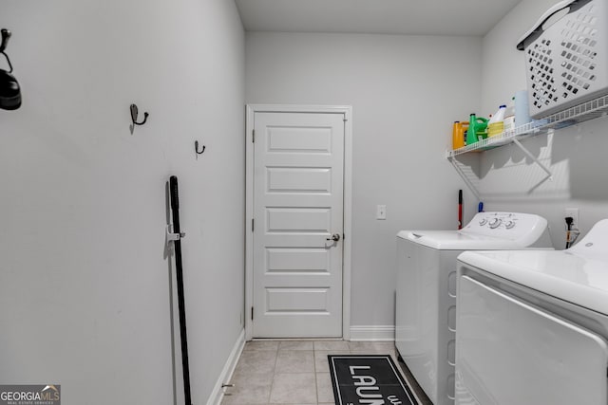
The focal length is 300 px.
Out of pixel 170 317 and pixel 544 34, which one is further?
pixel 544 34

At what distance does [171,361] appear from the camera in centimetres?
117

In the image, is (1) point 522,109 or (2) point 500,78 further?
(2) point 500,78

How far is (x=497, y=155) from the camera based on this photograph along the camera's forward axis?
236cm

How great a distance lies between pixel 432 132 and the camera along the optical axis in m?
2.60

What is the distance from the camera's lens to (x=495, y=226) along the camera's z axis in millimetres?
1997

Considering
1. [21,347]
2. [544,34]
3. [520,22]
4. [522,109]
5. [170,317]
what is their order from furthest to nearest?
[520,22] → [522,109] → [544,34] → [170,317] → [21,347]

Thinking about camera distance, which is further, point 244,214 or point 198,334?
point 244,214

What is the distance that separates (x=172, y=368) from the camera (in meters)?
1.17

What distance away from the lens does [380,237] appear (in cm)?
261

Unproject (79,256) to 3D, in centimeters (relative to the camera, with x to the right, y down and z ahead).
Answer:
(-53, 13, 70)

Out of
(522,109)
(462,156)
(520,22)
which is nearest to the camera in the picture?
(522,109)

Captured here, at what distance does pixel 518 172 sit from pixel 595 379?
178cm

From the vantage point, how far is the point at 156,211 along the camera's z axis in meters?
1.06

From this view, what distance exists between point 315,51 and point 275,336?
2.52 metres

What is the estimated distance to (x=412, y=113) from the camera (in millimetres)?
2598

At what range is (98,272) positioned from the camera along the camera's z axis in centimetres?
77

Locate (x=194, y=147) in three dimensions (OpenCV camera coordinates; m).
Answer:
(-0.53, -0.27, 1.44)

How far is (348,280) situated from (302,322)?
549mm

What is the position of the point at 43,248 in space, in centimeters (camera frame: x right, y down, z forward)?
(-53, 9, 61)

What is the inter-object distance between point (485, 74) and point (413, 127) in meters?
0.74

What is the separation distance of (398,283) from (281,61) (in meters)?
2.09

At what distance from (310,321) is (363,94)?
6.73ft
